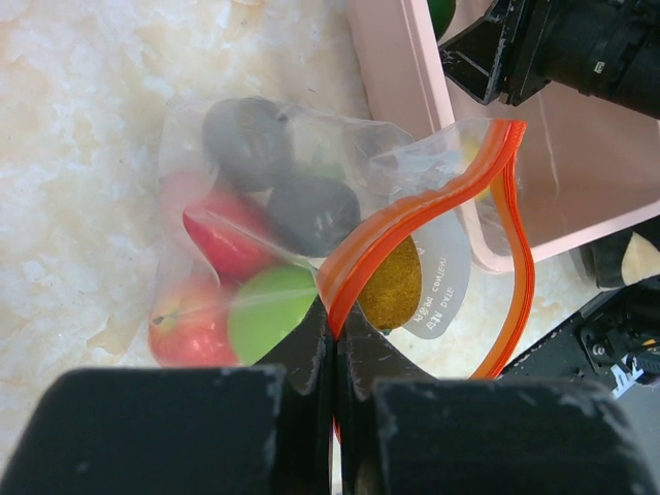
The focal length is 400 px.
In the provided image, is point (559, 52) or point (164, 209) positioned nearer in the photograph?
point (559, 52)

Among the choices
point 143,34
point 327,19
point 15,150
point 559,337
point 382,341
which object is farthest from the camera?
point 559,337

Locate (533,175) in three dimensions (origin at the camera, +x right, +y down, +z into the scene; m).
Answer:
(0.215, -0.078, 0.434)

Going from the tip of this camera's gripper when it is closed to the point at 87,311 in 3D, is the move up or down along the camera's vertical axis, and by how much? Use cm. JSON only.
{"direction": "down", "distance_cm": 3.3}

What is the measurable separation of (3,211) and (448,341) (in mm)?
417

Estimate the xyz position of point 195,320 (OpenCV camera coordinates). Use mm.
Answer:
(-108, 56, 311)

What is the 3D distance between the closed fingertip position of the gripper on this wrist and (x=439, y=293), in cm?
9.5

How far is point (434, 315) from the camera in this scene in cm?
22.5

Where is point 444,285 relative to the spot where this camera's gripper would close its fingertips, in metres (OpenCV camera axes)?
(0.060, 0.002, 0.075)

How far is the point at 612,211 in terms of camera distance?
0.322 m

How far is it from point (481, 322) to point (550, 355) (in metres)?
0.108

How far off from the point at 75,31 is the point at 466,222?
0.337m

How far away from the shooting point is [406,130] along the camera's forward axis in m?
0.317

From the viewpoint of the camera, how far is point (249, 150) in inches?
13.97

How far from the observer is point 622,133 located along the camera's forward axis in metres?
0.349

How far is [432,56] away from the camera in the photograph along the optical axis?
0.257 m

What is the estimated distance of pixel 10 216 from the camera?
30.7 cm

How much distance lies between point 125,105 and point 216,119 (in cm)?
7.3

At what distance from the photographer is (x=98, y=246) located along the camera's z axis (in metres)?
0.326

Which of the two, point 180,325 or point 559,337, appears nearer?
point 180,325

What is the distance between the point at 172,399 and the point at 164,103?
0.361 metres

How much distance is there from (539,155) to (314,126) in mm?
244

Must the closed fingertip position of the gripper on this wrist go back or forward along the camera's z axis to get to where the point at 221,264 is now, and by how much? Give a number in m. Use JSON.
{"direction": "forward", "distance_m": 0.165}

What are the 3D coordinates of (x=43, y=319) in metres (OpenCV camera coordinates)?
(-0.230, 0.056, 0.315)

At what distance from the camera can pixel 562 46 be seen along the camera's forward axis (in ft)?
0.876

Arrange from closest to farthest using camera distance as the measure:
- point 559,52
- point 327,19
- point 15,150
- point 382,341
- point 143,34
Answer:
point 382,341 < point 559,52 < point 15,150 < point 143,34 < point 327,19

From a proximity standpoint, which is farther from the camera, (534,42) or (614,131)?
(614,131)
